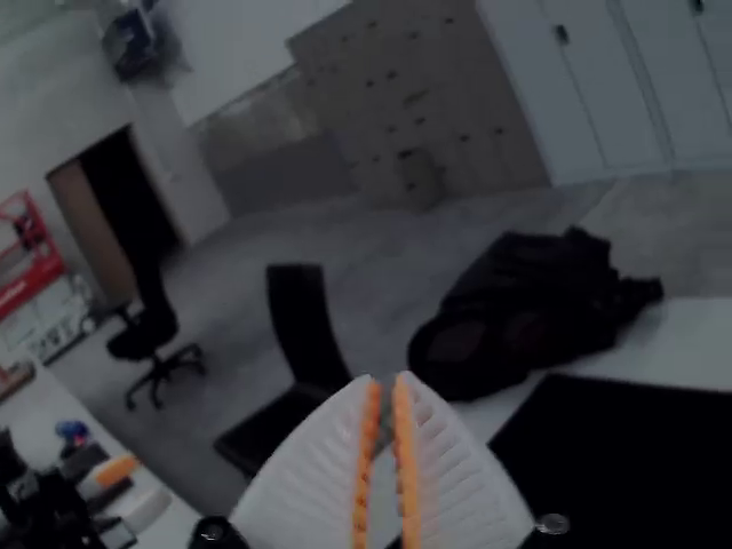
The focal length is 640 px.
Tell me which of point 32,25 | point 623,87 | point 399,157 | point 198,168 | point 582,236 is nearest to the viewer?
point 582,236

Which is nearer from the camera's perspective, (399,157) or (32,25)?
(399,157)

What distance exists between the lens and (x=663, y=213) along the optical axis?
303.2 cm

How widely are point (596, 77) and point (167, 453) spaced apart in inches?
132.38

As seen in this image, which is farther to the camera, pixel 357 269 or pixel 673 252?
pixel 357 269

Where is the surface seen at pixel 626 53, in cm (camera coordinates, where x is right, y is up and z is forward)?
(143.9, 133.2, 311.4)

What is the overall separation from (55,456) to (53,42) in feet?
20.315

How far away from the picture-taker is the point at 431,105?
4471 millimetres

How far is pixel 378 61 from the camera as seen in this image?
4.557 m

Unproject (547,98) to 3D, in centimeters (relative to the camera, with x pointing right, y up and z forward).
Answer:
(109.6, 118.6, 372.3)

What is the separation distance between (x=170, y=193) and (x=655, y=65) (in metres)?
6.257

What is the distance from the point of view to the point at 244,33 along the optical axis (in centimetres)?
566.7

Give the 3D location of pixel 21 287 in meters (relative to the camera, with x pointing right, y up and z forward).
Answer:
(-3.736, -0.015, 5.707)

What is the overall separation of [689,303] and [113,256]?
20.940ft

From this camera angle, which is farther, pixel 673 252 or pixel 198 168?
pixel 198 168

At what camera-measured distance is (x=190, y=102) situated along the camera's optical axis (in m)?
7.126

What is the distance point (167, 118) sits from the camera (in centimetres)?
750.7

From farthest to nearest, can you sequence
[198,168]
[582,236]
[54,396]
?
[198,168] → [54,396] → [582,236]

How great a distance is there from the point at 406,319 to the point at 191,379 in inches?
68.02

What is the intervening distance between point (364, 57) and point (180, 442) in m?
3.117

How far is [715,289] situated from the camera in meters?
2.236

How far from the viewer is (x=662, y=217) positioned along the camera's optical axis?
2.998 metres

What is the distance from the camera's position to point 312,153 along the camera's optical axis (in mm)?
6188
